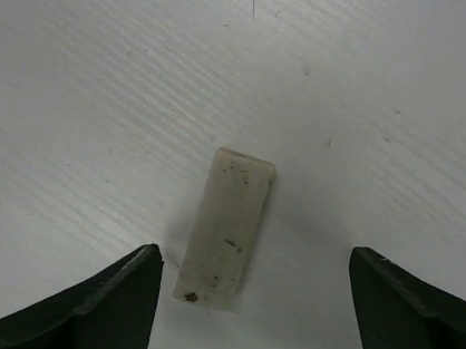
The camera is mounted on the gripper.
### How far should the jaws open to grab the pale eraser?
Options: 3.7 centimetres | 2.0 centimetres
2.0 centimetres

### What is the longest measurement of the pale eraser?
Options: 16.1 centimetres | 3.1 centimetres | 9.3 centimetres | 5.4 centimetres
5.4 centimetres

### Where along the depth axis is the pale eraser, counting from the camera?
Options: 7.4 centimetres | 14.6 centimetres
14.6 centimetres

